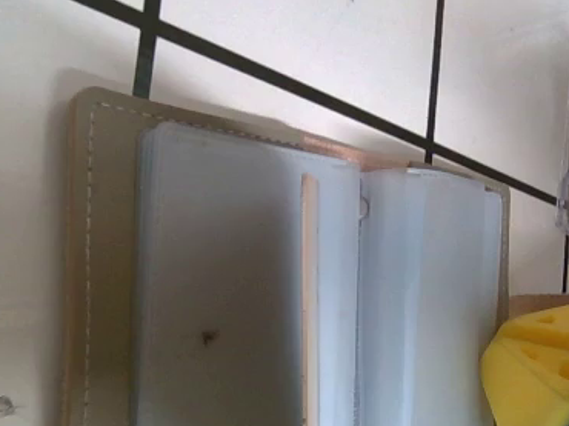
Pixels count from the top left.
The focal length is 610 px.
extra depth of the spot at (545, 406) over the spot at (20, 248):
5.1 cm
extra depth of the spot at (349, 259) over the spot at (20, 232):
4.6 cm
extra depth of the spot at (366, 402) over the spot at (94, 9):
3.4 cm
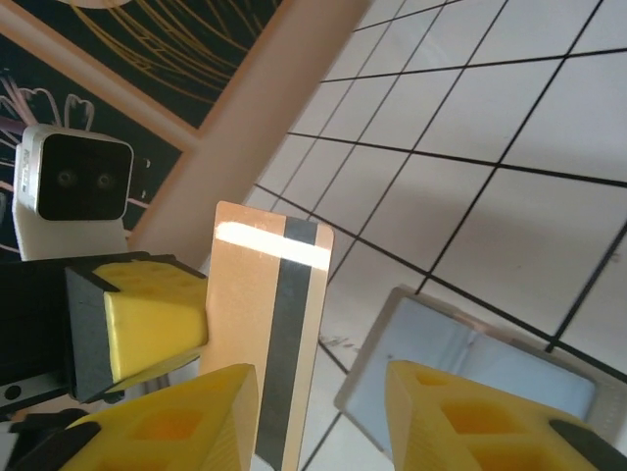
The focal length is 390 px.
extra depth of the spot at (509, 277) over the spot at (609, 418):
6.7 cm
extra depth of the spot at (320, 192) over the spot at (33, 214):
28.9 cm
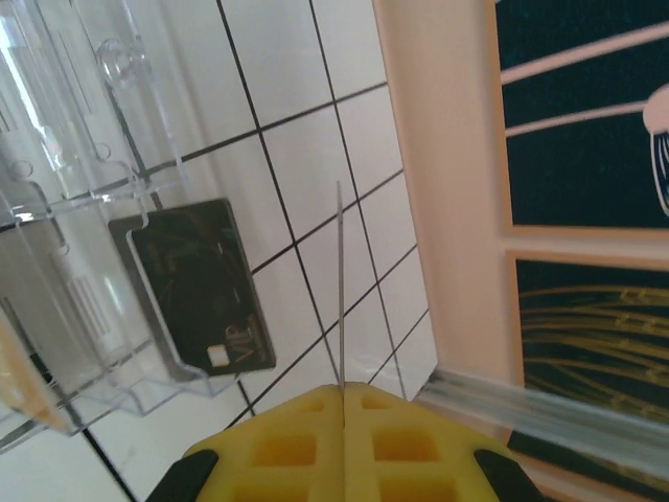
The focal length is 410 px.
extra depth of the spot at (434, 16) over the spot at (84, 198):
18.8 cm
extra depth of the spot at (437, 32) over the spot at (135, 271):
24.5 cm
